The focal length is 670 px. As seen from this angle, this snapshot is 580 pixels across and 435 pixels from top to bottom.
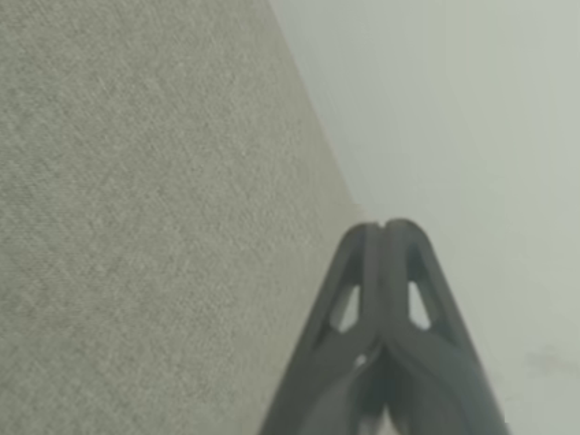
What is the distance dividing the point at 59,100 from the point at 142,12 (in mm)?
65

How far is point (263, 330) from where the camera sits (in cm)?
31.3

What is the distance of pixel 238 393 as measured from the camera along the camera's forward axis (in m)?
0.286

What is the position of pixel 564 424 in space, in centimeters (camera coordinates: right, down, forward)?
(41.0, 31.4, 96.6)

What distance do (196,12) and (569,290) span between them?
650 mm

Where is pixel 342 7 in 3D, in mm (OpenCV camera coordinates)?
(49, -199, 626)

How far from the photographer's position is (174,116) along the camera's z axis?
0.277 meters

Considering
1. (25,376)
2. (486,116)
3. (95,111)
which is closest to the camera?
(25,376)

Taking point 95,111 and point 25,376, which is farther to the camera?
point 95,111

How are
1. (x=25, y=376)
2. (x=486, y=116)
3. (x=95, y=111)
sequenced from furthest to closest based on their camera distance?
(x=486, y=116), (x=95, y=111), (x=25, y=376)

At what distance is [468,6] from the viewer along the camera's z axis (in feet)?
1.954

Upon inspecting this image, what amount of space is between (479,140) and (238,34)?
0.410 meters

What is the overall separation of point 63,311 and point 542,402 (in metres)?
0.884

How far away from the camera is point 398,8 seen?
2.011 ft

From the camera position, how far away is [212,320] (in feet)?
0.909

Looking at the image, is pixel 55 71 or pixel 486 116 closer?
pixel 55 71

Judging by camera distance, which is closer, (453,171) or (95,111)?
(95,111)

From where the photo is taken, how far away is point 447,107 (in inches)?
26.33

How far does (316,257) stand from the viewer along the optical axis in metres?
0.380

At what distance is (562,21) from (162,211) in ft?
1.559

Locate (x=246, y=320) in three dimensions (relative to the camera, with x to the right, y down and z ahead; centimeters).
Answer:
(-1.8, 4.4, 30.1)

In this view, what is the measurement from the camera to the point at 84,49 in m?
0.233

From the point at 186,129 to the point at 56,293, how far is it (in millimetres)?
98
